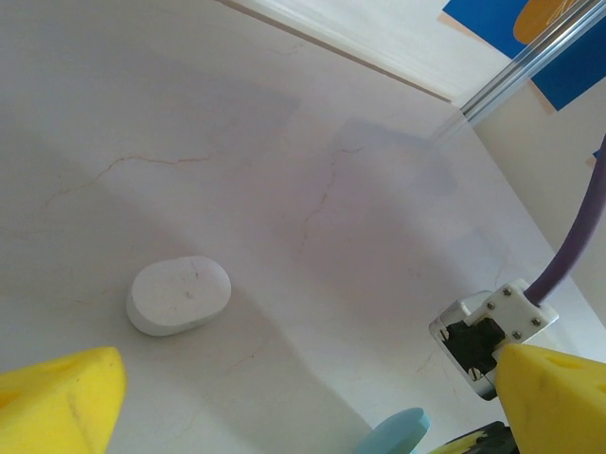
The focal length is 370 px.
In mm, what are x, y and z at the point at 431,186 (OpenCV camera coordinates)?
(181, -56, 527)

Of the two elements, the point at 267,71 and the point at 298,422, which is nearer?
the point at 298,422

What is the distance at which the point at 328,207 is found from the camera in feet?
1.218

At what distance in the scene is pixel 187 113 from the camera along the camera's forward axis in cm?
33.5

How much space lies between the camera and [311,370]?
0.260 metres

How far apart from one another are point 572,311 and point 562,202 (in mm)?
244

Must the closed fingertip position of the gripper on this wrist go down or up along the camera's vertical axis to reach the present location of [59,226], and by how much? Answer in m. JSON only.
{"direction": "up", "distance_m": 0.035}

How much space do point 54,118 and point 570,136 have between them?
2.712 ft

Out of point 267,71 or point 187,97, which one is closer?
point 187,97

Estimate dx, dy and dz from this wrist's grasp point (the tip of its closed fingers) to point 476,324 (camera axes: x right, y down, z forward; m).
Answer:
(0.071, 0.007, 0.062)

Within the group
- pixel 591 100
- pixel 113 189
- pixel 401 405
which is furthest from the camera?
pixel 591 100

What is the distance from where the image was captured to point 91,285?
21.2cm

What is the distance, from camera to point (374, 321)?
1.049ft

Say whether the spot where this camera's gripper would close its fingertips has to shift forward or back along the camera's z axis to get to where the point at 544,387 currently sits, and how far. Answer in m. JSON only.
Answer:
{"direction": "back", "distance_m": 0.018}

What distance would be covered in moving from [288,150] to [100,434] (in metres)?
0.330

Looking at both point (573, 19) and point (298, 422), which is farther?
point (573, 19)

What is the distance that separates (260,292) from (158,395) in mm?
97

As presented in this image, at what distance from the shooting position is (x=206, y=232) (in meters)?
0.275

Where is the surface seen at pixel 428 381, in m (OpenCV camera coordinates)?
(0.107, 0.132, 0.316)

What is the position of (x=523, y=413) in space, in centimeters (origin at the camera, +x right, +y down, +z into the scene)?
(4.9, 4.2, 8.3)

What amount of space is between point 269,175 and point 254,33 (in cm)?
25.1

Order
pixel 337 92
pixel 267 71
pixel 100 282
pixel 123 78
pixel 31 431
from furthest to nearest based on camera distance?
pixel 337 92, pixel 267 71, pixel 123 78, pixel 100 282, pixel 31 431

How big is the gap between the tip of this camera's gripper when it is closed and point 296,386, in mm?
170

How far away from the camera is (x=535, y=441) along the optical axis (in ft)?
0.260

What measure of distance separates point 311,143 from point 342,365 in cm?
24.3

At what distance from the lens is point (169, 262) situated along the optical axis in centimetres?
21.8

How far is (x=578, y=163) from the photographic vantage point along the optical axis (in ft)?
2.274
